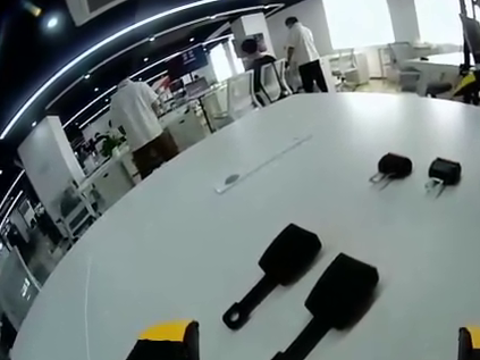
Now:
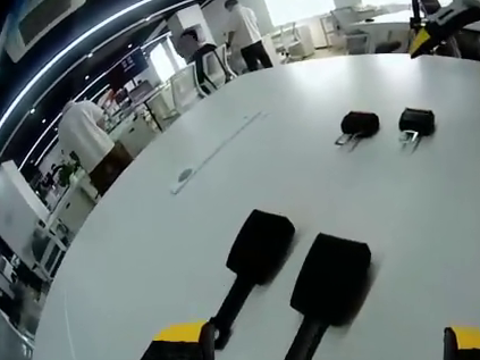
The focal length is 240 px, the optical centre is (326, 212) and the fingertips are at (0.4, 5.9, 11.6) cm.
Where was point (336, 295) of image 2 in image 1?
[343, 304]
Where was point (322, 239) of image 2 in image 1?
[342, 258]
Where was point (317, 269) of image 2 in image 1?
[331, 282]
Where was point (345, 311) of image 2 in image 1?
[348, 318]
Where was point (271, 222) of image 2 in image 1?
[303, 236]
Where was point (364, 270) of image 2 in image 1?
[371, 289]
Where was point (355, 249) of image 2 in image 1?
[366, 270]
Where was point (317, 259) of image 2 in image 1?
[333, 274]
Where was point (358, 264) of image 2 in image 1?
[366, 282]
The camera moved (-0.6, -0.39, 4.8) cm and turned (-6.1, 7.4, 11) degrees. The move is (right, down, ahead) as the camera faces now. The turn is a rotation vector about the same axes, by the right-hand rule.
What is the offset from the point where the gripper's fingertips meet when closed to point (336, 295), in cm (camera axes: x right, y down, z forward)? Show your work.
In image 1: (343, 304)
Lens distortion: small
With the camera's turn undone = (343, 304) rotated by (6.1, -7.4, -11) degrees = (326, 274)
Shift in y = 274 − 295 = -21 px
Pixels from centre = 274 − 212 = 62 px
Depth = (focal length × move down − pixels from centre × move ahead) / shift = (240 × (-0.39) − 62 × 4.8) / (-21) = (-93.6 − 297.6) / (-21) = -391.2 / (-21) = 18.6 cm
Right of the camera ≈ 0.8 cm
Down from the camera ≈ 6.8 cm
From the fingertips = (right, down, depth) − fingertips = (0.8, 6.8, 18.6) − (0.4, 5.9, 11.6) = (0.4, 0.9, 7.0) cm
Would the fingertips close on that exact spot? no
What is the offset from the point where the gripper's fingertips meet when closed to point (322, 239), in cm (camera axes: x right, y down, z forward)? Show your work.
In image 1: (342, 258)
Lens distortion: small
With the camera's turn undone = (342, 258) rotated by (6.1, -7.4, -11) degrees = (317, 231)
Shift in y = 231 − 239 = -8 px, too small to triangulate
Depth by eye ≈ 21.3 cm
Right of the camera = (x − centre x) × depth / focal length = (322 − 326) × 21.3 / 240 = -0.4 cm
Down from the camera = (y − centre y) × depth / focal length = (239 − 212) × 21.3 / 240 = 2.4 cm
From the fingertips = (right, down, depth) − fingertips = (-0.4, 2.4, 21.3) − (0.4, 5.9, 11.6) = (-0.8, -3.5, 9.7) cm
Would the fingertips close on that exact spot? no
